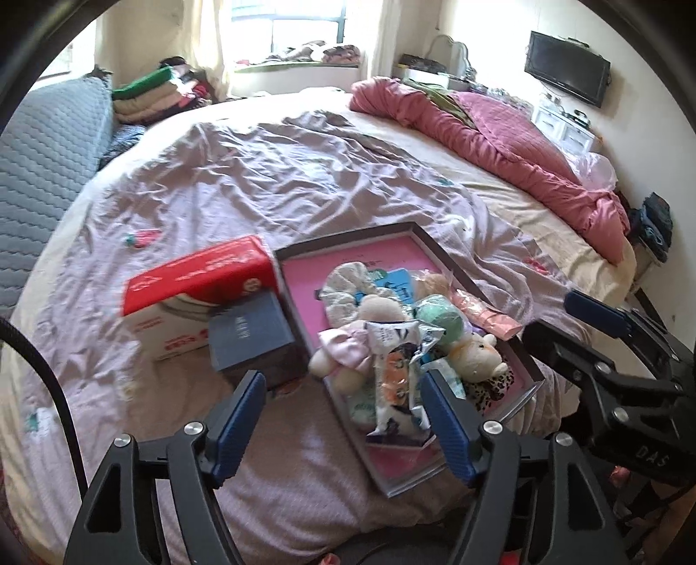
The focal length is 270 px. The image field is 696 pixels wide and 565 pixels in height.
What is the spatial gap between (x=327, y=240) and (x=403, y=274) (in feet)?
0.37

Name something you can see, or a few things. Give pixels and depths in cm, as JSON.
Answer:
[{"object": "white plush animal", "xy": [476, 354], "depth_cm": 22.5}, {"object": "pink quilt", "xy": [500, 144], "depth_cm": 64.5}, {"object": "cream plush doll", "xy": [378, 308], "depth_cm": 25.3}, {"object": "dark blue box", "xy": [250, 334], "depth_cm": 22.6}, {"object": "mint ball", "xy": [440, 319], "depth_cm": 23.2}, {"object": "shallow grey-rimmed tray", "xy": [348, 238], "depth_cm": 37.0}]

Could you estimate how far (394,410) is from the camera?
197 mm

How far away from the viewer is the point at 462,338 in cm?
23.9

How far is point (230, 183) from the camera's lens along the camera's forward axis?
0.48 meters

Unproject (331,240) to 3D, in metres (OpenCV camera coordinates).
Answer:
(-0.019, -0.087, 0.361)

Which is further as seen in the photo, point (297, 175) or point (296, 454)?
point (297, 175)

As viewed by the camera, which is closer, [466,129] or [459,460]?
[459,460]

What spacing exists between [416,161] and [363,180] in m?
0.28

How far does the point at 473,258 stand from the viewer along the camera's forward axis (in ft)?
1.22

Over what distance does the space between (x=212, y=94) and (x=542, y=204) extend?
8.280ft

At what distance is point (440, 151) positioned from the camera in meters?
0.75

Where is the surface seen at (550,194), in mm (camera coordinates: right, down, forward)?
(608, -326, 568)

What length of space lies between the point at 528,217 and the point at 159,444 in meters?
0.74

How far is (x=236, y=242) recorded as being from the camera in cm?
27.6

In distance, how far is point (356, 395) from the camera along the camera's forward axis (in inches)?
9.03

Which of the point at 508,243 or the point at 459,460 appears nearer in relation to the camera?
the point at 459,460

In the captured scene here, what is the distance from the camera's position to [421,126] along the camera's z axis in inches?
33.02
